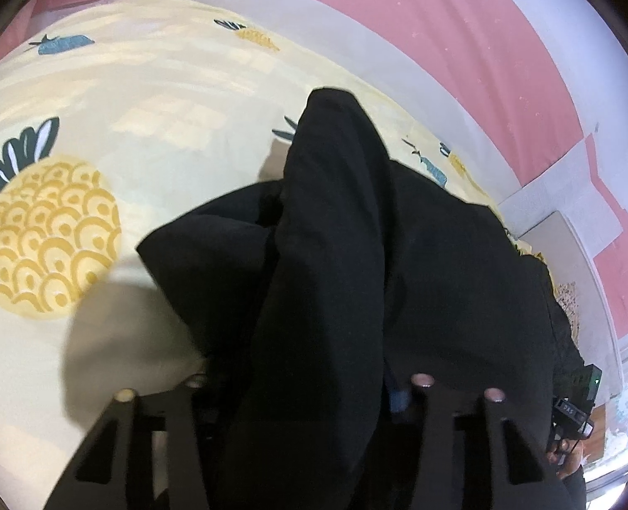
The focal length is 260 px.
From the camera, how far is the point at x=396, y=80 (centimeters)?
The camera is 55.0 cm from the point at x=396, y=80.
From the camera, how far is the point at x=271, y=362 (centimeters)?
The camera is 8.2 cm from the point at x=271, y=362.
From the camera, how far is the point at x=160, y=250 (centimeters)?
The camera is 10.6 cm from the point at x=160, y=250.
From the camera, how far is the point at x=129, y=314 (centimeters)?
The camera is 10.0 cm from the point at x=129, y=314.
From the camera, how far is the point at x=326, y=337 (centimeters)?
The camera is 8.1 cm from the point at x=326, y=337.
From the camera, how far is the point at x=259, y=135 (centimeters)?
The camera is 23.2 cm from the point at x=259, y=135.
